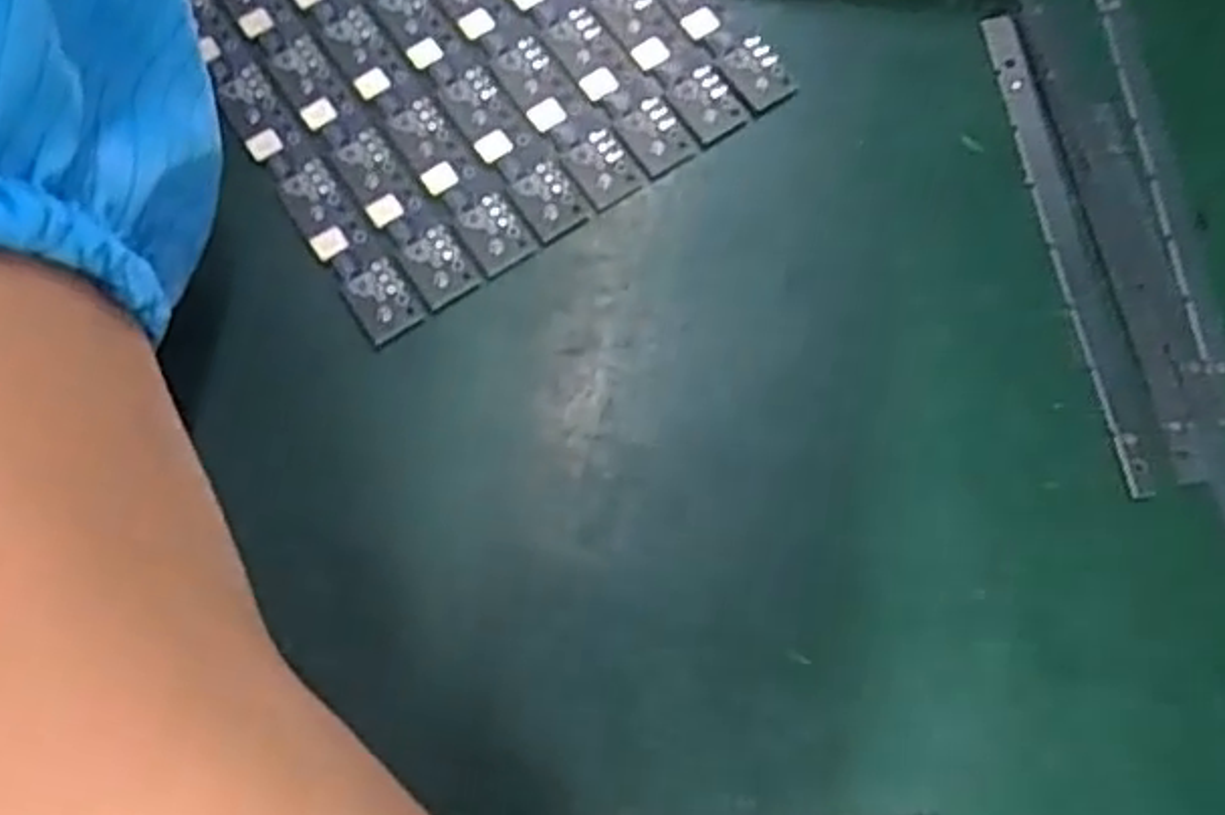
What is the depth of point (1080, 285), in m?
0.22
